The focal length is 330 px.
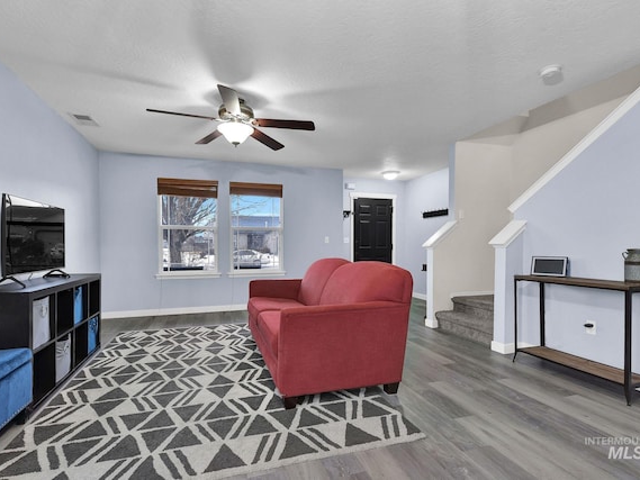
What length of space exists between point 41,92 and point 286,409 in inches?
130

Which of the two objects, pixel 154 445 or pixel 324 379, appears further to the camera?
pixel 324 379

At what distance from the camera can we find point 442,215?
5.86 metres

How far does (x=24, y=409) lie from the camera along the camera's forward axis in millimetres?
1912

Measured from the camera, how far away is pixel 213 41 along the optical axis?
2070 mm

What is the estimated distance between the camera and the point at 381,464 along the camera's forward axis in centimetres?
161

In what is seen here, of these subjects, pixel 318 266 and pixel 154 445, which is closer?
pixel 154 445

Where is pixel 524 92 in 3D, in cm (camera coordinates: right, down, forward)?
(176, -127, 286)

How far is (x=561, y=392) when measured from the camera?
2411 mm

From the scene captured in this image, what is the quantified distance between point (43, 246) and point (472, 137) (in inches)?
183

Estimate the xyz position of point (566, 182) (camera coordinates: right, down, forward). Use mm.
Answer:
(2189, -512, 2974)

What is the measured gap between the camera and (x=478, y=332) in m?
3.63

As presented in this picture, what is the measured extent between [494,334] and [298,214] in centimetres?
335

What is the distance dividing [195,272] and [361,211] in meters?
3.48

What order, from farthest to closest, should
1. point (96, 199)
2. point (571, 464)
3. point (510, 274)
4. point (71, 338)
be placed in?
point (96, 199)
point (510, 274)
point (71, 338)
point (571, 464)

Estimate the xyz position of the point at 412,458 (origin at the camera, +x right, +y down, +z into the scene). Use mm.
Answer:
(462, 1098, 1661)

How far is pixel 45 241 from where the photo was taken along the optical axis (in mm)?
2597

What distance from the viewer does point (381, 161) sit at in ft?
17.3

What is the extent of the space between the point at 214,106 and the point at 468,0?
7.29 ft

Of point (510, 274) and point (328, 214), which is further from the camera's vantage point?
point (328, 214)

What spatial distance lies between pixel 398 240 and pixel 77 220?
554cm

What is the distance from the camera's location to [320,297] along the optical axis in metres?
3.13

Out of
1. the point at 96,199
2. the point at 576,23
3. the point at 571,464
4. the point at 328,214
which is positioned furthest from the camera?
the point at 328,214
